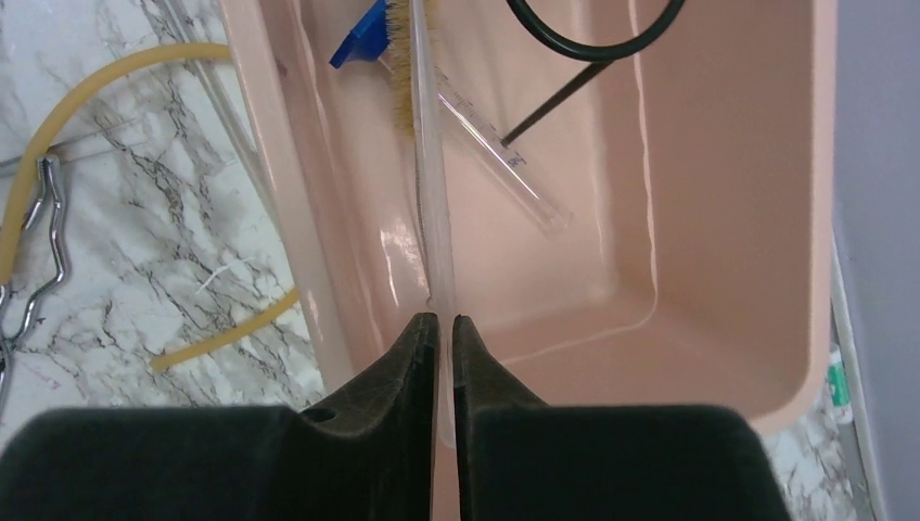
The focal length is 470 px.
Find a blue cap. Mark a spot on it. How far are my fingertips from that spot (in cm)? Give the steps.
Where the fingertips would meet: at (446, 323), depth ≈ 14.9 cm
Blue cap: at (366, 42), depth ≈ 23.0 cm
Ahead = object depth - fingertip depth = 23.0 - 14.9 = 8.1 cm
Right of the fingertips ≈ -4.2 cm
Down from the fingertips ≈ -12.7 cm
Straight-line distance = √(ahead² + right² + down²) = √(8.1² + (-4.2)² + (-12.7)²) = 15.6 cm
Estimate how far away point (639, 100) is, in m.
0.272
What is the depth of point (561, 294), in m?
0.329
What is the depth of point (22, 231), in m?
0.249
